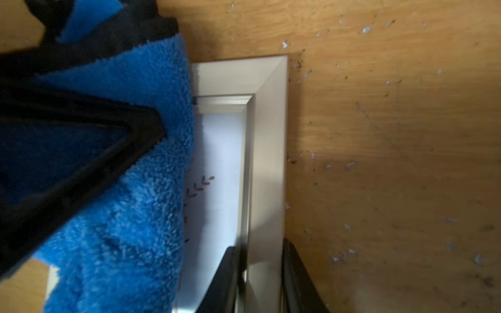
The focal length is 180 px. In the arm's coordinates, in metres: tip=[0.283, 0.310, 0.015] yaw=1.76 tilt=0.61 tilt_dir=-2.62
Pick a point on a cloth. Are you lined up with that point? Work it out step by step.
Cloth: at (122, 190)
Where the gripper would land if lowered vertically: (259, 257)
Offset right in the picture ~ -0.056 m
Offset up in the picture ~ 0.034 m
Picture right, in the arm's axes = (cos(yaw), sin(yaw)) = (cos(1.76), sin(1.76)) = (-0.188, 0.982)
Picture up, in the arm's axes = (-sin(yaw), cos(yaw)) = (-0.982, -0.188)
Move = offset right * picture right + offset up * picture up = -0.056 * (-0.188, 0.982) + 0.034 * (-0.982, -0.188) = (-0.023, -0.061) m
New position = tip + move = (0.283, 0.310) + (-0.023, -0.061) = (0.260, 0.249) m
Length of the move = sqrt((-0.023)**2 + (-0.061)**2) = 0.065 m
Lined up (within 0.02 m)? 0.065 >= 0.02, so no
